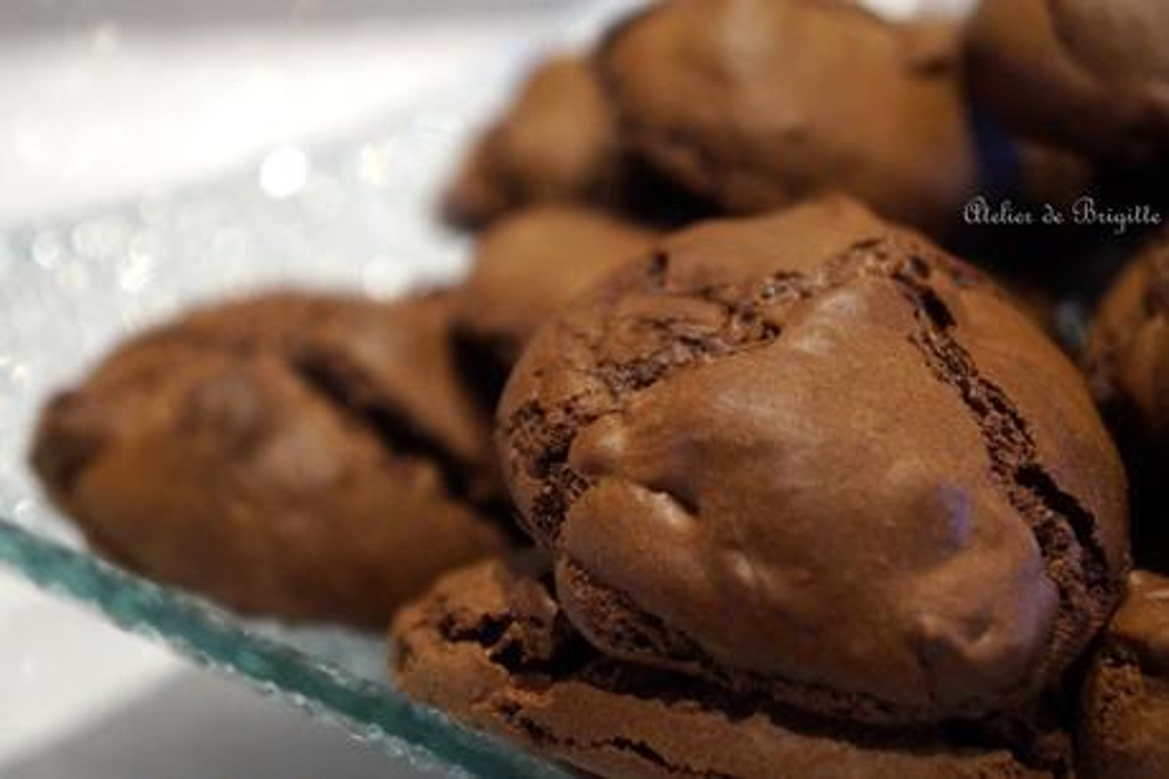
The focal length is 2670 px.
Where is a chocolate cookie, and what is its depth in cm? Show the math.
Position in the image: (818, 469)
Endpoints: (513, 372), (1124, 566)
Apparent size = sqrt((1124 - 513)**2 + (566 - 372)**2) = 641 px
Real size ~ 5.2 cm
Distance = focal length * real size / apparent size = 2670 * 5.2 / 641 = 21.7 cm
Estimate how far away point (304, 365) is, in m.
0.277
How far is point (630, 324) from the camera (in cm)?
23.2
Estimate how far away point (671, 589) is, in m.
0.213
